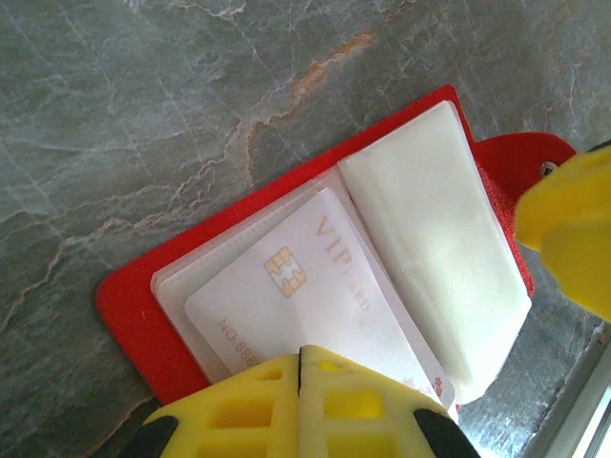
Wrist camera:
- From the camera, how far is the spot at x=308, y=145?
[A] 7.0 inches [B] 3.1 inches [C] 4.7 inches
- C
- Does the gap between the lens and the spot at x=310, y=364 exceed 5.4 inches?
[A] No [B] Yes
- A
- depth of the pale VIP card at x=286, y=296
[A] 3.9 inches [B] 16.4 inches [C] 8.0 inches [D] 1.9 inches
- A
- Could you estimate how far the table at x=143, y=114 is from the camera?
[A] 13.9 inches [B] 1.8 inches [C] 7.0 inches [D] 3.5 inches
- D
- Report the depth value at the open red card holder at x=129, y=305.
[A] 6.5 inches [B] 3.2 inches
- B
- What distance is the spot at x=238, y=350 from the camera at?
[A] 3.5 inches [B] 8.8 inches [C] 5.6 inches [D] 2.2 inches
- A
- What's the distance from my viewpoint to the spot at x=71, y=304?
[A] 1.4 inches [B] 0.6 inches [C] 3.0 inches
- C
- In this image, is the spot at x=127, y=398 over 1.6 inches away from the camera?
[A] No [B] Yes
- B
